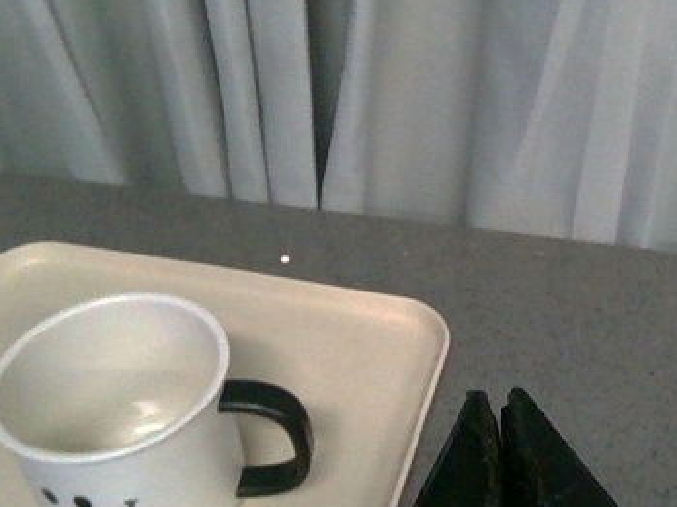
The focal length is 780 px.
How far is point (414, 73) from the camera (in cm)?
51.4
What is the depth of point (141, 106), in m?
0.592
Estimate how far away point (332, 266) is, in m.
0.530
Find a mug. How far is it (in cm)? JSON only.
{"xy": [112, 400], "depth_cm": 37.7}
